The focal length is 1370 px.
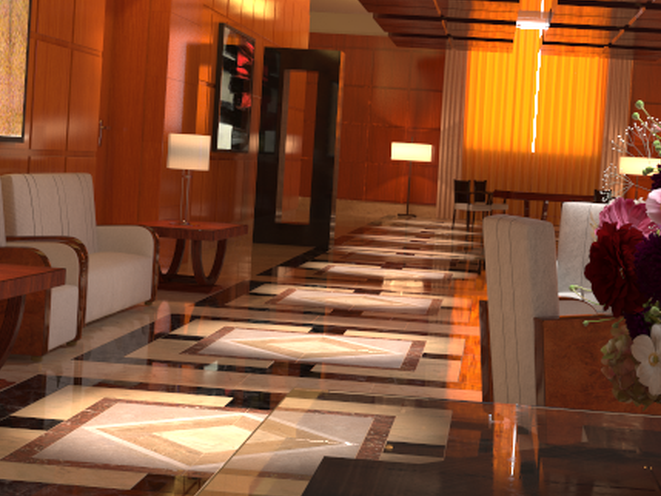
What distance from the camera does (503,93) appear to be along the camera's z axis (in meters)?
28.3

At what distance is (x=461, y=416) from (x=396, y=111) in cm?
2650

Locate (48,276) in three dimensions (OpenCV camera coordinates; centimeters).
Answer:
(-135, 13, 662)

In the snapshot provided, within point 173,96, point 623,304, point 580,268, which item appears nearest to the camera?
point 623,304

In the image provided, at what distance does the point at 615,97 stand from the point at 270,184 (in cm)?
1272

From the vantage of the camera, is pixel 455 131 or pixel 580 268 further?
pixel 455 131

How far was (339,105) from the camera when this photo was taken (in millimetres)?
17357

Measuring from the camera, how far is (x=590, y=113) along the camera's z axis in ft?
92.0

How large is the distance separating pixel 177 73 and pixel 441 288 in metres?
3.20

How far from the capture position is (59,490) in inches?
183

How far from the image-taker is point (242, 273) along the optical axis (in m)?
13.1

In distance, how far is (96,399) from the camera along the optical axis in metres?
6.29

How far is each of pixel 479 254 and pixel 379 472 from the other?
52.3 ft

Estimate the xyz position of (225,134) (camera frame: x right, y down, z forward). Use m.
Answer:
(-1.21, -1.31, 15.81)

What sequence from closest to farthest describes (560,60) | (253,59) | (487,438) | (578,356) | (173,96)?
1. (487,438)
2. (578,356)
3. (173,96)
4. (253,59)
5. (560,60)

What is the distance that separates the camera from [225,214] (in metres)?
16.4

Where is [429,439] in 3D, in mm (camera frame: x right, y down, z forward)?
(154, 299, 2140)

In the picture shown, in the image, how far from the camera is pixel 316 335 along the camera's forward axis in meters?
8.95

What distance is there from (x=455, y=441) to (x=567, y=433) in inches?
8.9

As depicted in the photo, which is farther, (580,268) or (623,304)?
(580,268)

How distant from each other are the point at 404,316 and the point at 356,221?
48.3 feet

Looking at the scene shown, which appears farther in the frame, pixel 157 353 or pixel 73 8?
pixel 73 8

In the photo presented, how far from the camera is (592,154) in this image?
92.1 ft
